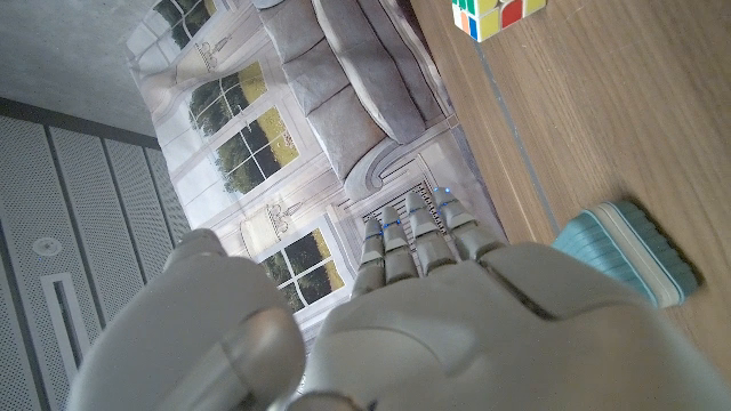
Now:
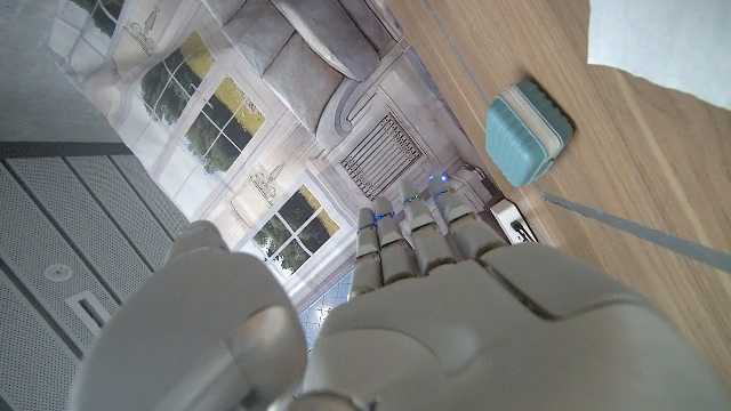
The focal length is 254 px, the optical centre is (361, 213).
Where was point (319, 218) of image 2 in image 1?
[325, 268]
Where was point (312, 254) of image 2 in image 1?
[307, 304]
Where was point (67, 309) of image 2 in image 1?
[39, 288]
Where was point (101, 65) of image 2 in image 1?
[164, 69]
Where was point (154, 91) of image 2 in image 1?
[202, 103]
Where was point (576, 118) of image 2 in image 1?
[706, 269]
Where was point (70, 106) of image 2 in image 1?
[126, 97]
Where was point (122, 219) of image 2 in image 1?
[132, 210]
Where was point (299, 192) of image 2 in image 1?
[312, 235]
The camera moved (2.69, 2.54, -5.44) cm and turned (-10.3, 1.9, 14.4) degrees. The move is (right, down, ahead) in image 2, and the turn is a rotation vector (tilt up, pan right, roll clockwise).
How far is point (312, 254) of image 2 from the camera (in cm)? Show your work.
Match in image 1: (307, 304)
Lens distortion: small, but non-square pixels can throw off triangulation
Depth: about 79.7 cm
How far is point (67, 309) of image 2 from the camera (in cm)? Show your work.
Match in image 1: (39, 288)
Lens distortion: small, but non-square pixels can throw off triangulation
Depth: about 101.0 cm
